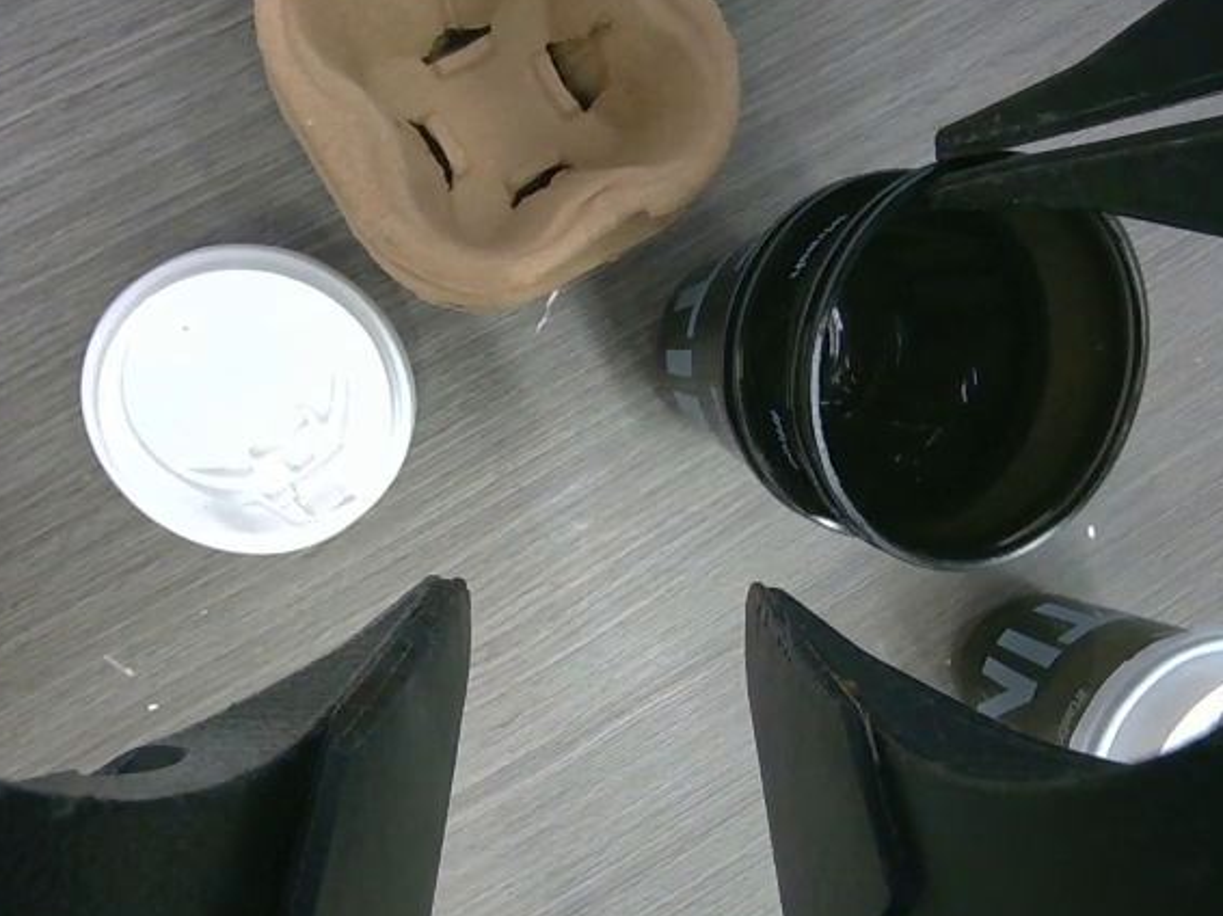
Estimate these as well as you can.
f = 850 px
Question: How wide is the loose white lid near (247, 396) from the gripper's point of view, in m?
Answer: 0.089 metres

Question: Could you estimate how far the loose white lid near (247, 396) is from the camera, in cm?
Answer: 24.3 centimetres

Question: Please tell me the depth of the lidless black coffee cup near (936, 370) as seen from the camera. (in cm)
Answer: 23.4 centimetres

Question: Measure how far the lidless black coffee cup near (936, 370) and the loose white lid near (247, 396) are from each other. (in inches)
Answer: 7.7 inches

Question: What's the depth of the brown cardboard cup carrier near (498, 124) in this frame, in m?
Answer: 0.242 metres

